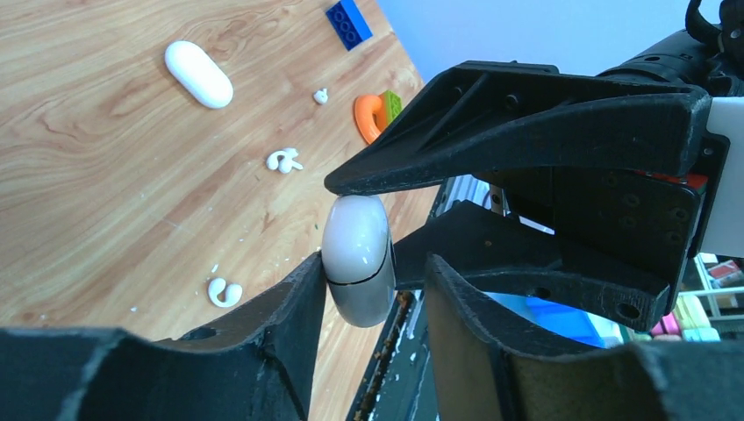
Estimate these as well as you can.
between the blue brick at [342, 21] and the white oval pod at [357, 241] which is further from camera The blue brick
